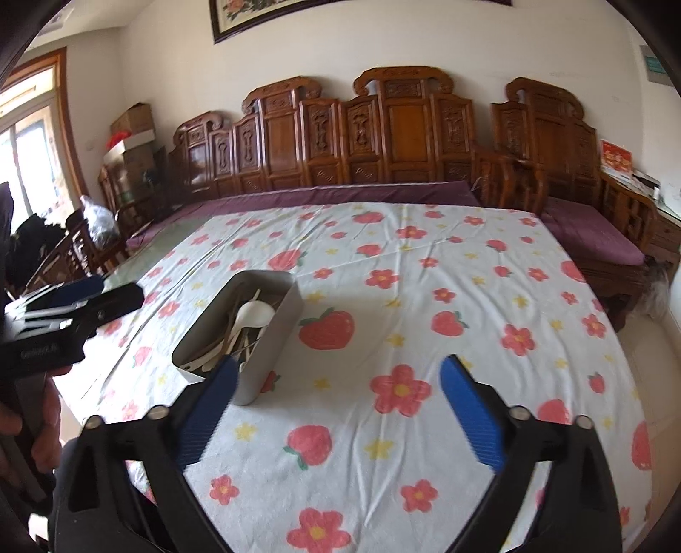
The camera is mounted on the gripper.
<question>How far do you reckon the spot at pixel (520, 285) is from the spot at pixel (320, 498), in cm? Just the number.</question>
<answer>42.9</answer>
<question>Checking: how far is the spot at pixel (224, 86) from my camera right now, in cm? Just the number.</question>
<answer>121.9</answer>
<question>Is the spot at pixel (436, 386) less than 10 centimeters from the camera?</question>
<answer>No.</answer>
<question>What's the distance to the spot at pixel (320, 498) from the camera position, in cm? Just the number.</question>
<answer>18.8</answer>
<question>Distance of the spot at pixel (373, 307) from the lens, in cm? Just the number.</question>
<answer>39.0</answer>
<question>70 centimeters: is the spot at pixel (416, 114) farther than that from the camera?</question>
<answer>Yes.</answer>
